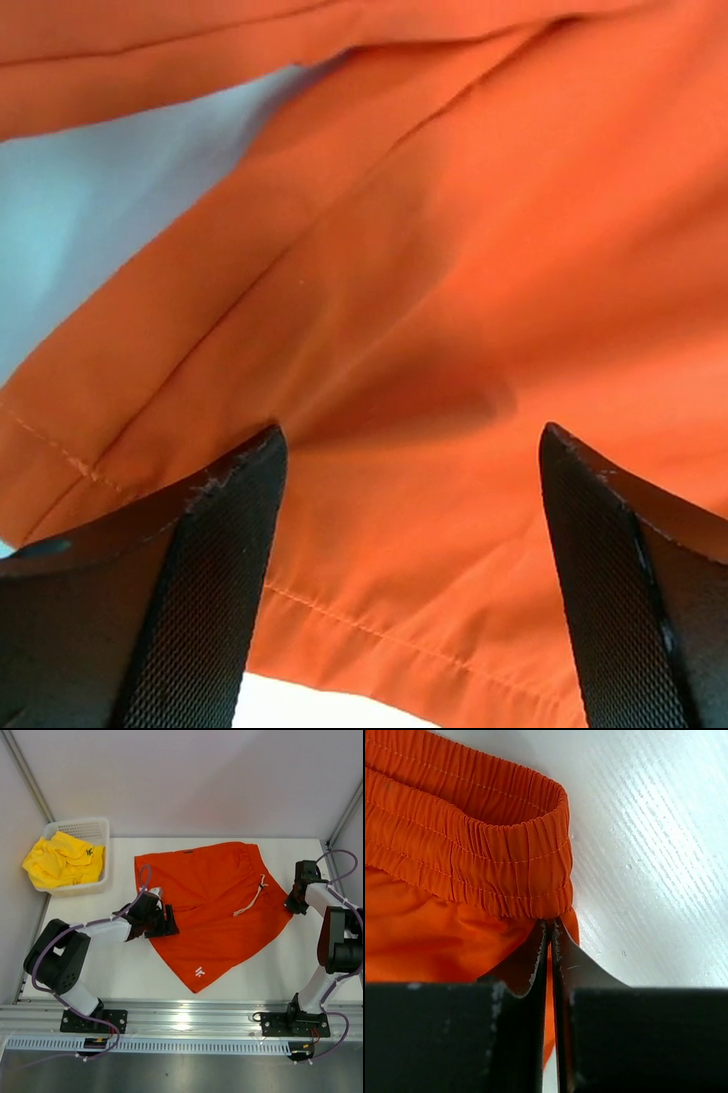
(1) Relative to my gripper, is the orange fabric located at (563, 228) on the left or the right?
Solution: Right, no doubt.
(2) Give me the depth of the orange fabric located at (563, 228).
Solution: 0.165 m or so.
